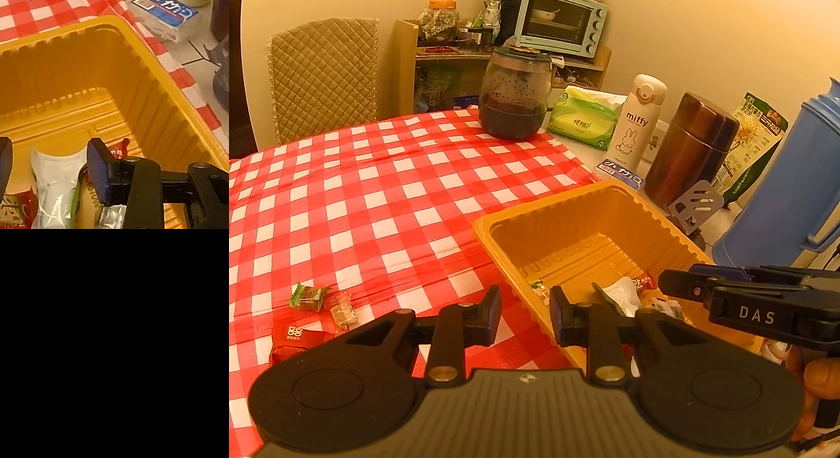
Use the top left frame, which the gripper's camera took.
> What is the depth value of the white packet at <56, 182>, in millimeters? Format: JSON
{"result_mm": 230}
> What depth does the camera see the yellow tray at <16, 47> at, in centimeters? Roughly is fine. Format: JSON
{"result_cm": 27}
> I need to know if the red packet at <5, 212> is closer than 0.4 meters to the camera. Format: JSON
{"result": true}
